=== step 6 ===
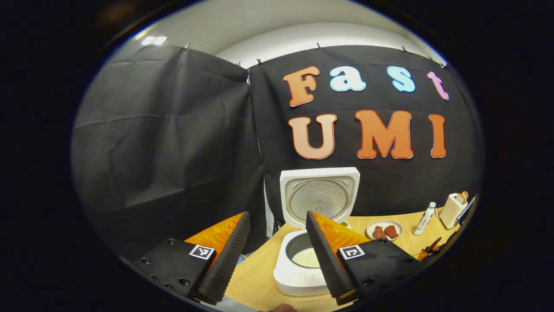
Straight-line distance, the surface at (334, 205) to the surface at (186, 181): 660mm.
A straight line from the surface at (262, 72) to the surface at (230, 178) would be 1067mm long.
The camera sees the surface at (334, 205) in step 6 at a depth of 407mm.
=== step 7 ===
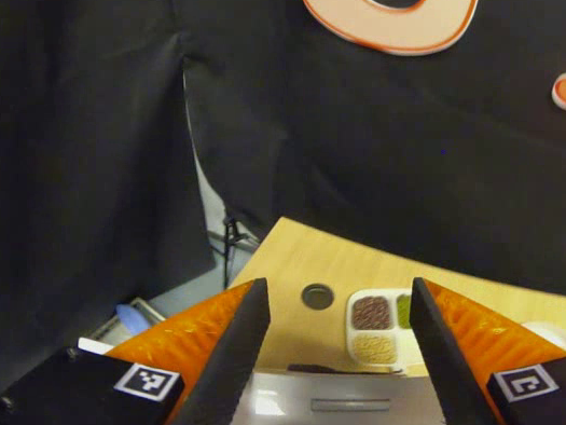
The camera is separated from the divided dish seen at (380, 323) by 543mm.
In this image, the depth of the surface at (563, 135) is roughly 362mm.
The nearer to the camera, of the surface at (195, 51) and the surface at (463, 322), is the surface at (463, 322).
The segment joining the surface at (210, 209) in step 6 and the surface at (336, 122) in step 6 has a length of 942mm.
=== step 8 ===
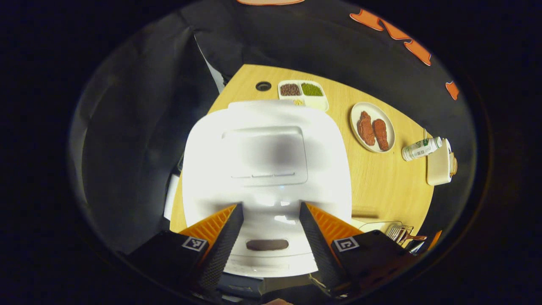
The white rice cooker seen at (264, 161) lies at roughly 186mm from the camera.
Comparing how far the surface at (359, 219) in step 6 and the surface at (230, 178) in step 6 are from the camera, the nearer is the surface at (359, 219) in step 6.
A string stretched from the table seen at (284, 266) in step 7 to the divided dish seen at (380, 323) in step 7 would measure 214mm.
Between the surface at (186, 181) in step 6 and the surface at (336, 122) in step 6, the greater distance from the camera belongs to the surface at (336, 122) in step 6.
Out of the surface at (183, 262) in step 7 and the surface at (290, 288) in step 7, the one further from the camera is the surface at (183, 262) in step 7.
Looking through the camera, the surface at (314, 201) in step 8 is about 165mm away.
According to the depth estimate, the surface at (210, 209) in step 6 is 685mm from the camera.
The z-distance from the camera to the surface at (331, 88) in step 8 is 431mm.
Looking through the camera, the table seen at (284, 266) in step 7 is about 651mm away.
